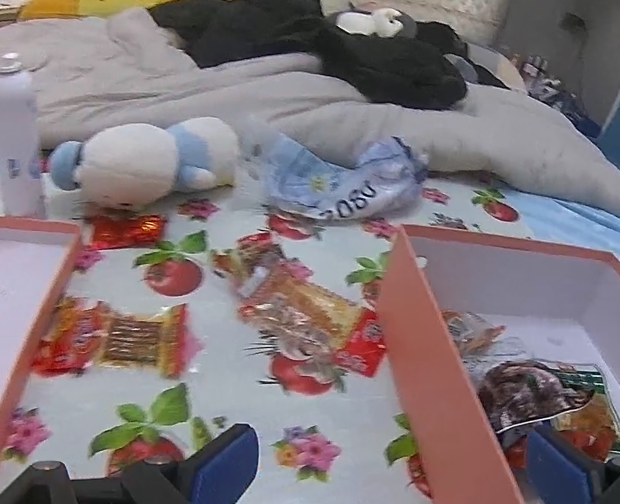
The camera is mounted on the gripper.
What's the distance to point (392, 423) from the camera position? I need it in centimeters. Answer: 45.3 centimeters
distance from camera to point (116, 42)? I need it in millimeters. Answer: 1030 millimeters
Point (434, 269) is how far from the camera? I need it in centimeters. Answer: 56.8 centimeters
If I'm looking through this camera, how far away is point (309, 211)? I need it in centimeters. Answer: 71.2 centimeters
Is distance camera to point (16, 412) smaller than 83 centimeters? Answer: yes
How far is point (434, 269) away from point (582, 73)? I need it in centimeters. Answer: 192.2 centimeters
